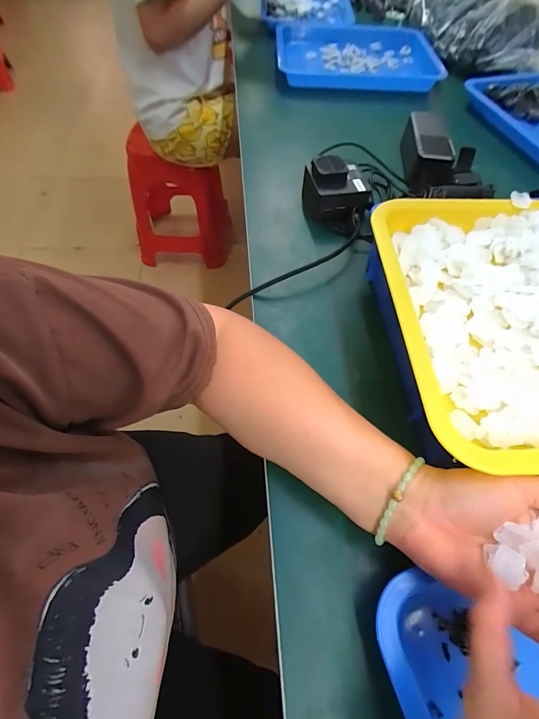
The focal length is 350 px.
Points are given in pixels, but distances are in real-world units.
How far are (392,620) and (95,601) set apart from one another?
0.657 ft

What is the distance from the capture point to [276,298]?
42.3 centimetres

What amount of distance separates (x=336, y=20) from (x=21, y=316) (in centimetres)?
106.1

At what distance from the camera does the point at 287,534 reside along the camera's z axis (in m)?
0.290

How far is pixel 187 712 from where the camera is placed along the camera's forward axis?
483 mm

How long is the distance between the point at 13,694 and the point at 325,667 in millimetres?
187

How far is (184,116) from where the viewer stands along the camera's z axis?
0.893 metres

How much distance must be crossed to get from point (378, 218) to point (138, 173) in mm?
1102

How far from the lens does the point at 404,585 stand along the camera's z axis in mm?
248

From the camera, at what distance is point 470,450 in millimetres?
219

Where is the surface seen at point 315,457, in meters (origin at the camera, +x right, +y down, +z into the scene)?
(0.035, 0.072, 0.261)

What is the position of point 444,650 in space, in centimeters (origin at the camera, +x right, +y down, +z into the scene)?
(12.3, 20.6, 24.8)

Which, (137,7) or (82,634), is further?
(137,7)

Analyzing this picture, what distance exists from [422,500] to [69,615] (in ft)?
0.787

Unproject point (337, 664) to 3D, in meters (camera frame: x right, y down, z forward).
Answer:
(0.047, 0.211, 0.244)

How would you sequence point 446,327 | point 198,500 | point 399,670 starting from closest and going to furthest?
1. point 399,670
2. point 446,327
3. point 198,500

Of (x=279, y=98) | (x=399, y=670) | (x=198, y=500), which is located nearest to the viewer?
(x=399, y=670)

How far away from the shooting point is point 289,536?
29.0 cm

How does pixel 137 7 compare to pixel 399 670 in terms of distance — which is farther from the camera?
pixel 137 7

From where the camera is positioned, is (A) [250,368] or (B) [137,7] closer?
(A) [250,368]

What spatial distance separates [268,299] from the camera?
1.383 feet

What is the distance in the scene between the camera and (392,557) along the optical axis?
0.946 feet

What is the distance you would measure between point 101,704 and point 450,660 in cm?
23.6
